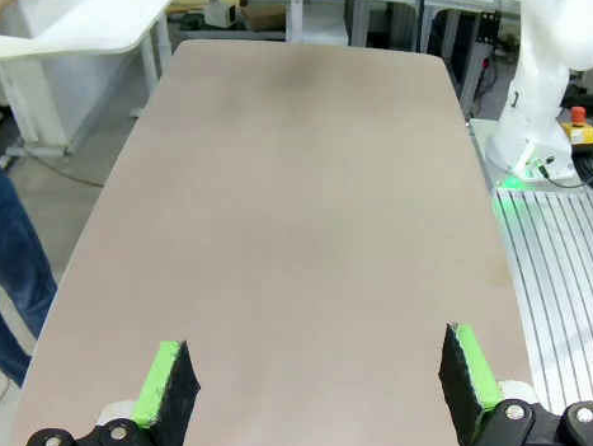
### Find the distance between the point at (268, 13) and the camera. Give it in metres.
Approx. 3.208 m

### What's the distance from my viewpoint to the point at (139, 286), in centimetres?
Approx. 56.2 cm

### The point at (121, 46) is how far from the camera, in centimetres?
Approx. 101.8 cm

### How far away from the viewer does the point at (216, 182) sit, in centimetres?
Approx. 69.3 cm

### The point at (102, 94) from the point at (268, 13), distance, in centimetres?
Approx. 142.5 cm

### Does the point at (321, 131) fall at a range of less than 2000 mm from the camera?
Yes

